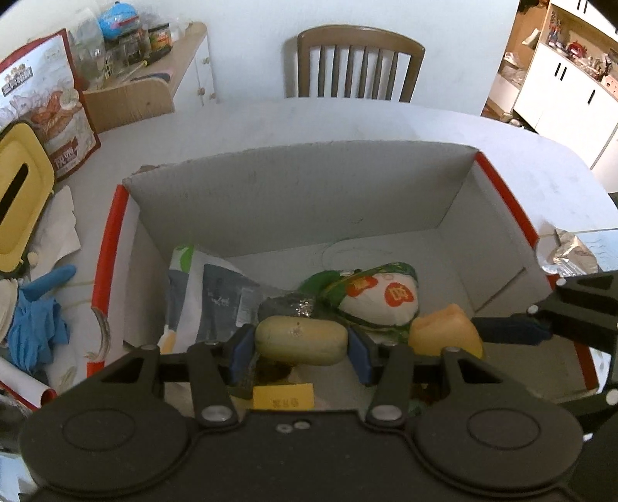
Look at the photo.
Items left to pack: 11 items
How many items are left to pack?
11 items

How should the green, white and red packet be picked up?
Grip it gently, without tearing the wrapping.

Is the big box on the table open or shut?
The big box is open at the top.

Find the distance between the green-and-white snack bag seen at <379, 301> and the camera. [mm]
181

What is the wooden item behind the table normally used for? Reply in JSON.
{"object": "wooden chair", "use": "sitting on"}

